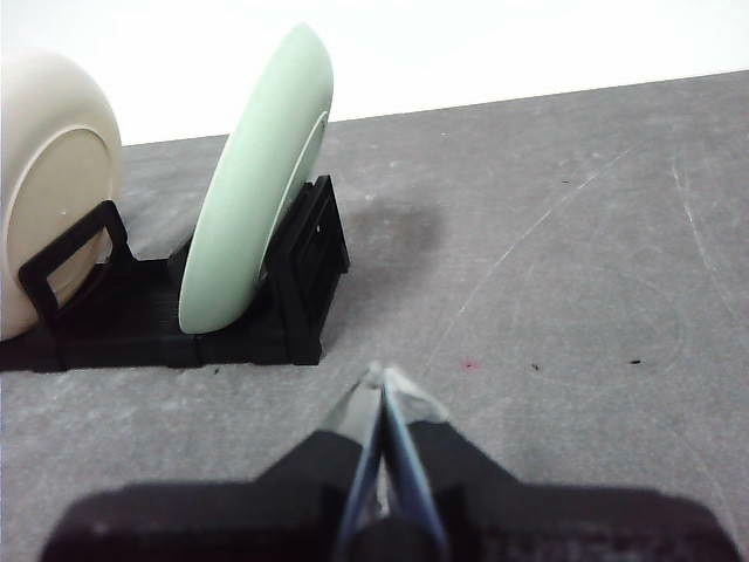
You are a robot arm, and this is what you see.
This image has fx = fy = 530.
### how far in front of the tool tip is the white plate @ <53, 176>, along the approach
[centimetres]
21.8 centimetres

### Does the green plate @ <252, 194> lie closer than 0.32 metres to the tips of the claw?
yes

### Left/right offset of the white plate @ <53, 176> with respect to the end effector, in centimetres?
left: 20.6 centimetres

